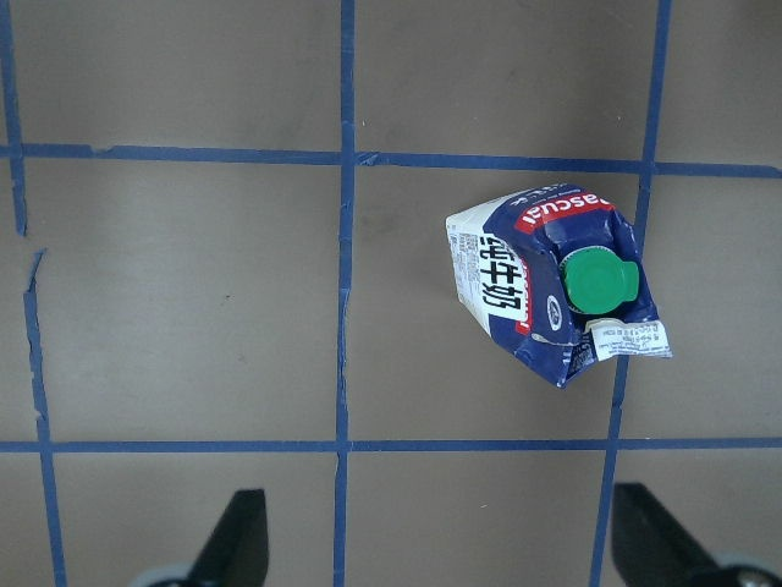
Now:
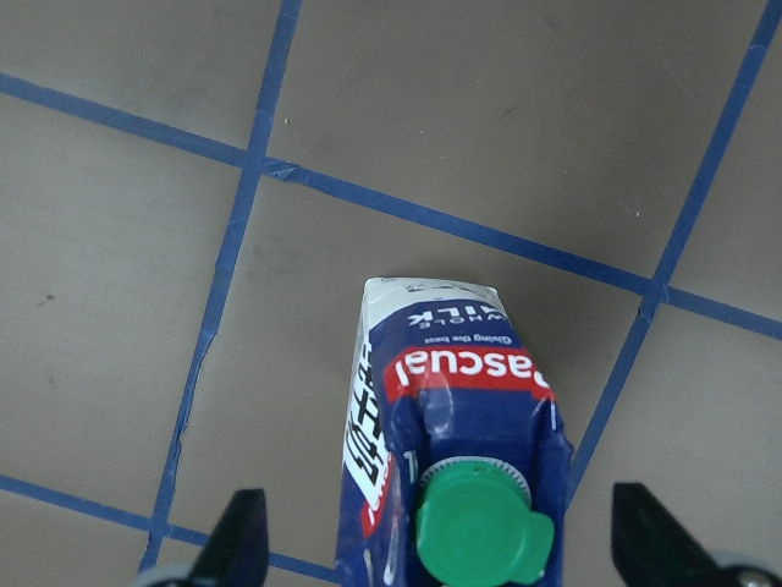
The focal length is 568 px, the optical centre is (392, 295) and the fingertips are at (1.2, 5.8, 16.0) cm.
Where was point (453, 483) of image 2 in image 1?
[578, 260]
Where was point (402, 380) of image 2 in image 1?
[531, 222]
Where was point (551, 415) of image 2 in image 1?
[616, 216]
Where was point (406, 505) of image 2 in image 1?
[559, 276]
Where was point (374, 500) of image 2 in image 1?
[522, 316]
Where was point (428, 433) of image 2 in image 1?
[555, 243]
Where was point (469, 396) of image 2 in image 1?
[571, 219]
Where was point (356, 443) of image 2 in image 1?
[495, 296]
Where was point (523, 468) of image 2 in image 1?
[611, 247]
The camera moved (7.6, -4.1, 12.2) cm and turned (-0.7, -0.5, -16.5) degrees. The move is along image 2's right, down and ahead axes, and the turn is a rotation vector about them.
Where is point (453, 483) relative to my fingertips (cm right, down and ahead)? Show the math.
In image 1: (578, 260)
Lens distortion: small
Without the rotation = (578, 260) rotated by (0.7, 0.5, 16.5) degrees = (587, 308)
Disparity in y = 308 - 483 = -175 px
Pixels from centre = 308 - 295 = 13 px
Depth = (focal length * move down - pixels from centre * move ahead) / disparity = (568 * (-4.1) - 13 * 12.2) / (-175) = (-2328.8 - 158.6) / (-175) = -2487.4 / (-175) = 14.2 cm
Right of the camera = (x - centre x) * depth / focal length = (453 - 392) * 14.2 / 568 = 1.5 cm
Down from the camera = (y - centre y) * depth / focal length = (483 - 295) * 14.2 / 568 = 4.7 cm
From the fingertips = (right, down, depth) - fingertips = (1.5, 4.7, 14.2) - (1.2, 5.8, 16.0) = (0.3, -1.1, -1.8) cm
Would closing now pinch that exact spot? maybe
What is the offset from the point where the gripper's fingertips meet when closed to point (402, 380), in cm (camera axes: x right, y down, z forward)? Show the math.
In image 1: (531, 222)
Lens distortion: small
Without the rotation = (531, 222) rotated by (0.7, 0.5, 16.5) degrees = (552, 258)
Disparity in x = 552 - 402 = 150 px
Pixels from centre = 552 - 392 = 160 px
Depth = (focal length * move right - pixels from centre * move ahead) / disparity = (568 * 7.6 - 160 * 12.2) / 150 = (4316.8 - 1952) / 150 = 2364.8 / 150 = 15.8 cm
Right of the camera = (x - centre x) * depth / focal length = (402 - 392) * 15.8 / 568 = 0.3 cm
Down from the camera = (y - centre y) * depth / focal length = (380 - 295) * 15.8 / 568 = 2.4 cm
From the fingertips = (right, down, depth) - fingertips = (0.3, 2.4, 15.8) - (1.2, 5.8, 16.0) = (-0.9, -3.4, -0.2) cm
Would closing now pinch that exact spot? no
